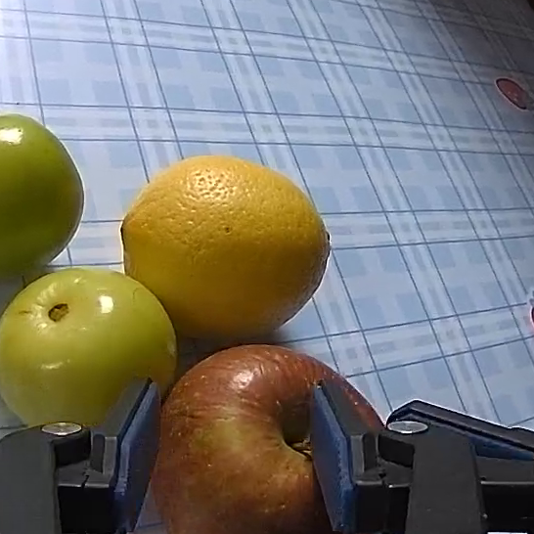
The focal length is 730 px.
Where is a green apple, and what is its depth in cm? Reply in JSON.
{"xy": [3, 185], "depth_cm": 15.8}
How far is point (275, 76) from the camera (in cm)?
27.5
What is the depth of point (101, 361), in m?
0.140
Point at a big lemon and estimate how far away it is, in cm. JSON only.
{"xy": [221, 238], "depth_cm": 17.5}
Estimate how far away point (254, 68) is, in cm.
27.2
